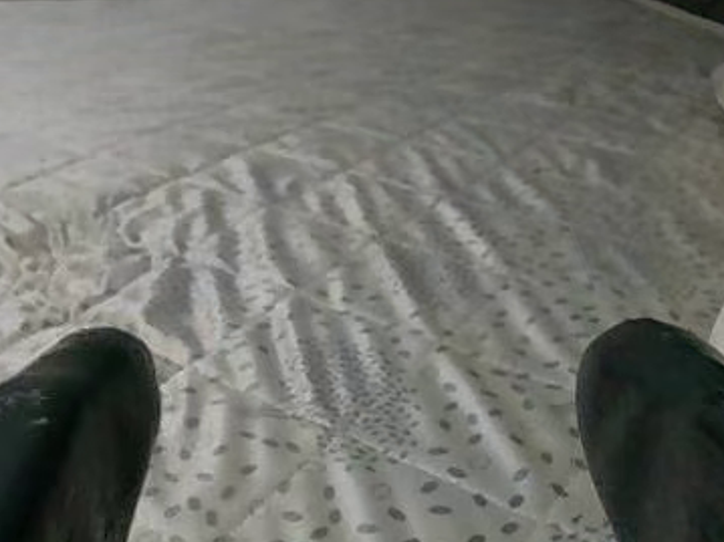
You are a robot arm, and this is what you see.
How far from the spot at pixel (17,526) is the spot at pixel (251,75), in inches? Leave out the unit.
35.7
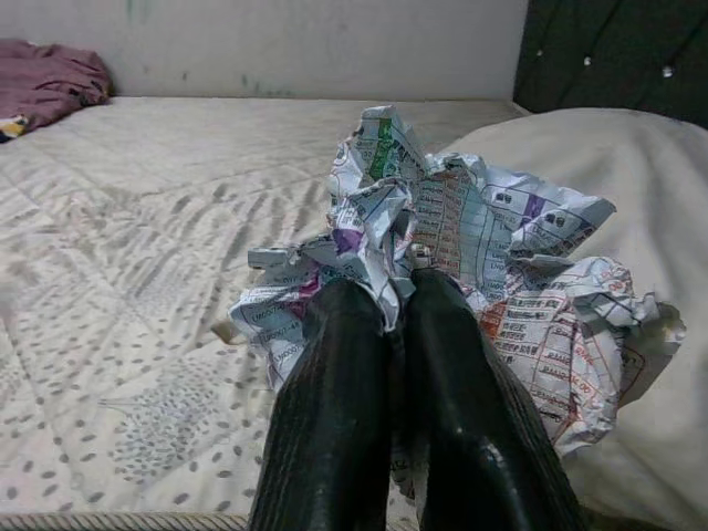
How far from the spot at pixel (172,457) is the spot at pixel (194,235), in inches? Leave out the unit.
13.8
